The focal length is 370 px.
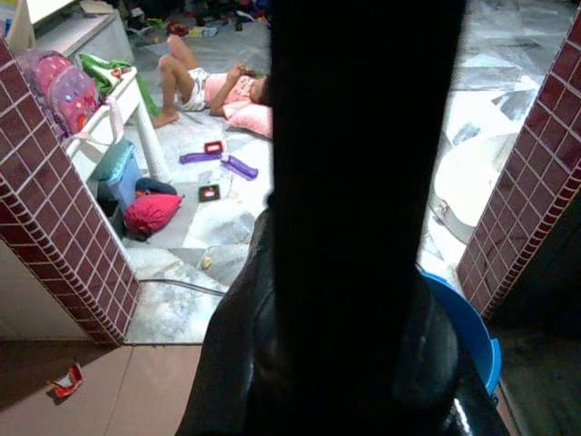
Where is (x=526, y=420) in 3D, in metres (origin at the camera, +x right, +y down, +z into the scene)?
(0.464, 0.405, 0.729)

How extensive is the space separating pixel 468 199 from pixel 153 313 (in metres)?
0.936

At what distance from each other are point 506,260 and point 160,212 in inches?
36.34

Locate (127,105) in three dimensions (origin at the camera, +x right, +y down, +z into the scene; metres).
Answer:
(-0.466, -0.312, 1.027)

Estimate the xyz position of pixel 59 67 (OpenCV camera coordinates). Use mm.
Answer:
(-523, -334, 817)

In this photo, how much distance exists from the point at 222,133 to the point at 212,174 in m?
0.274

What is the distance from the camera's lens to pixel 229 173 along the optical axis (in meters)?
1.334

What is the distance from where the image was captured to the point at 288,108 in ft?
0.159

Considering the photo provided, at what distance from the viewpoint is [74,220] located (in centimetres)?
70.9

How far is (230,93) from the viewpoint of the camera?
1610 millimetres

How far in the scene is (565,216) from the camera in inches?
23.97

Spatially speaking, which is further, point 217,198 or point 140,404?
point 217,198

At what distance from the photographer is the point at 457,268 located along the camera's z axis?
3.152ft

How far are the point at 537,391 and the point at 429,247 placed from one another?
408 mm

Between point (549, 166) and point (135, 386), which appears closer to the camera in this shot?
point (549, 166)

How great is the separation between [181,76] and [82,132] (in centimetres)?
82.5

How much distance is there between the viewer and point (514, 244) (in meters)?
0.715

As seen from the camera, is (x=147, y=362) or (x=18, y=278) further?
(x=147, y=362)

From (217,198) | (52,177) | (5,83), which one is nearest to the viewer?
(5,83)

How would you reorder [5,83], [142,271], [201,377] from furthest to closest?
[142,271]
[5,83]
[201,377]

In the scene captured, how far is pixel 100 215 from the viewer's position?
31.54 inches

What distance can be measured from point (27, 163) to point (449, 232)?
1016 millimetres

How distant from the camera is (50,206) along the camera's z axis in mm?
641
